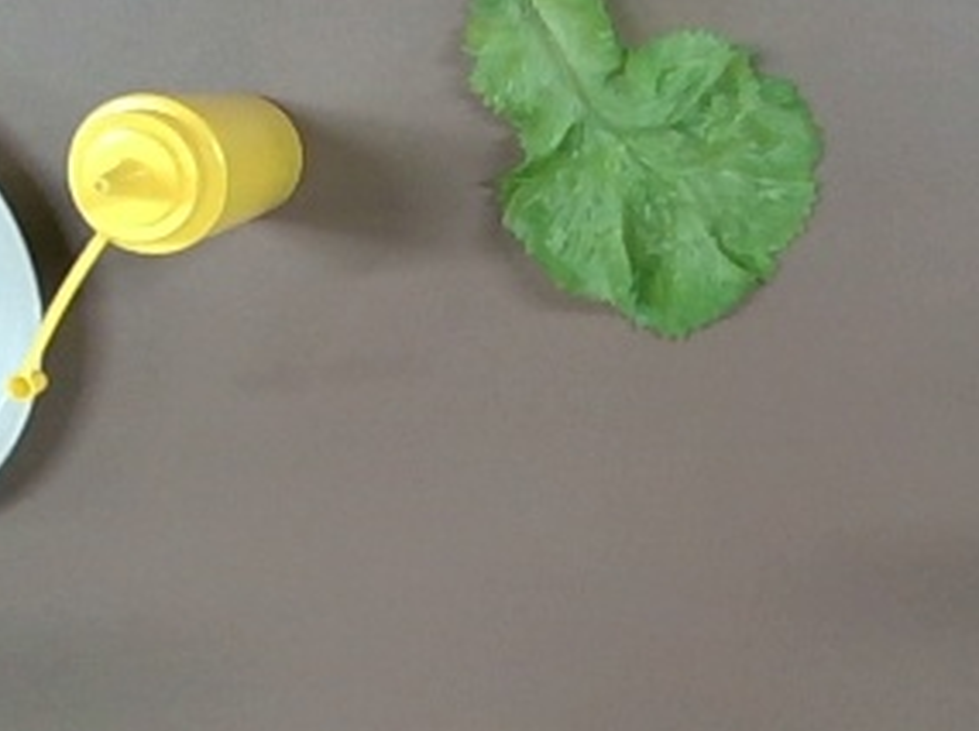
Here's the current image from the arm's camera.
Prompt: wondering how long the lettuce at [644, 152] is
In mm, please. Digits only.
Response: 147

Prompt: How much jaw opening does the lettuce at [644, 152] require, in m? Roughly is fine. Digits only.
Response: 0.10

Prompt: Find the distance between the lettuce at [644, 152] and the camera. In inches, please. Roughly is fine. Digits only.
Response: 20

